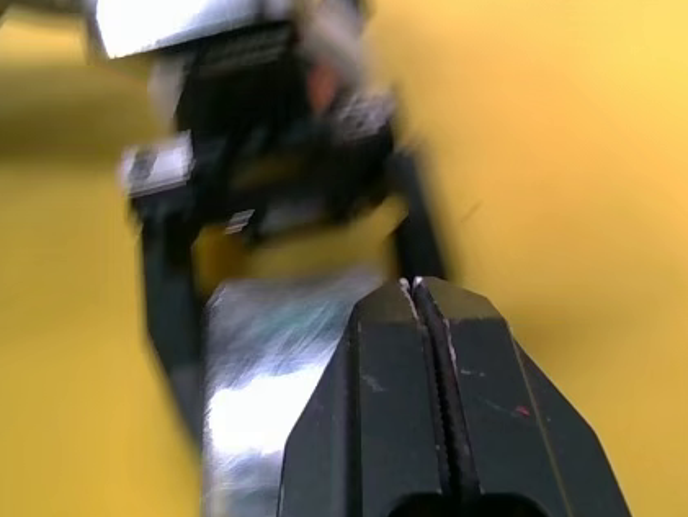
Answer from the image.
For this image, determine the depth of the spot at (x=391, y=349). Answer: 71 millimetres
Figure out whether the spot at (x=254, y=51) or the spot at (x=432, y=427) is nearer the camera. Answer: The spot at (x=432, y=427)
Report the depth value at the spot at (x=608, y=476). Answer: 62 millimetres
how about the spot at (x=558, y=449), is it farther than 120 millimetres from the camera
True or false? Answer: False
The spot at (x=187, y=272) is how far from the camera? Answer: 173 millimetres
